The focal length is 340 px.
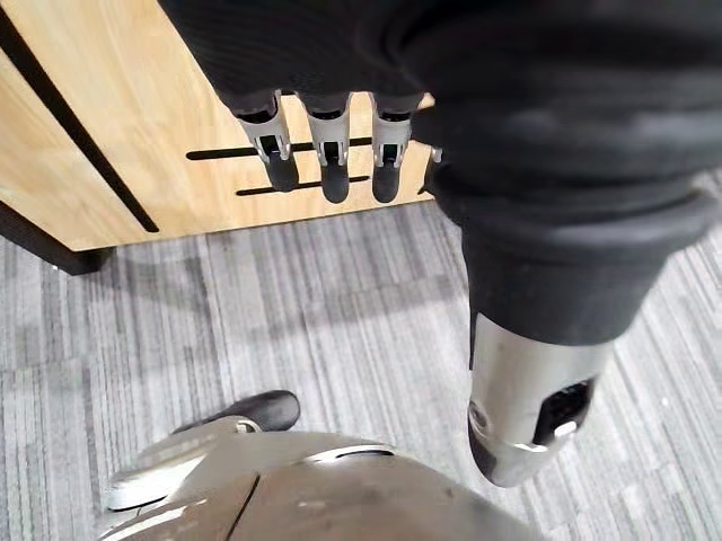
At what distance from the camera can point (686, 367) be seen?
0.83 meters

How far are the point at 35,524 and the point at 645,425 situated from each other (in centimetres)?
113.7

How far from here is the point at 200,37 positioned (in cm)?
7.5

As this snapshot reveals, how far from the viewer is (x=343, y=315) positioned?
672mm

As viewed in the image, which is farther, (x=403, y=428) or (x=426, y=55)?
(x=403, y=428)

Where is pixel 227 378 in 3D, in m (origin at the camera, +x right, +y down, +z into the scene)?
(-0.249, 0.169, 0.593)

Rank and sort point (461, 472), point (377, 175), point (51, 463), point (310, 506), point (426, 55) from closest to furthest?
point (426, 55)
point (310, 506)
point (377, 175)
point (51, 463)
point (461, 472)

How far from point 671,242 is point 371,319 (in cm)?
63.7

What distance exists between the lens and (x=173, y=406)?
1.851 feet

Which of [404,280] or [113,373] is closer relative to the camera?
[113,373]

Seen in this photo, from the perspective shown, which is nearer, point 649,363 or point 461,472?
point 461,472

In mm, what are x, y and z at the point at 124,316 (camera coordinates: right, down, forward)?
(-415, 59, 577)

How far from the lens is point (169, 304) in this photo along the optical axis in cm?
59.7

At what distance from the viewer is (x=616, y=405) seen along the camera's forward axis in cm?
75.3

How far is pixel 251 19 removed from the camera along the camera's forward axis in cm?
6.7

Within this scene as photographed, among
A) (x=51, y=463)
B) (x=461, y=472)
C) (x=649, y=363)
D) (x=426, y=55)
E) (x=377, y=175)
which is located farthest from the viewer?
(x=649, y=363)

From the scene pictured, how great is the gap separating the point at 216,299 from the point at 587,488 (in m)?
0.82

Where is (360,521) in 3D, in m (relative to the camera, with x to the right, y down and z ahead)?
(-0.004, 0.089, 0.126)

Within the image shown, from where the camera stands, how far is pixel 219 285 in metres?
0.63

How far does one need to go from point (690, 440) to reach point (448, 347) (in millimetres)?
626

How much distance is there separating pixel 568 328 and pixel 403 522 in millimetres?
99

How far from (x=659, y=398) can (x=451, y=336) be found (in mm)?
524

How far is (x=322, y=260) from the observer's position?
0.69 meters
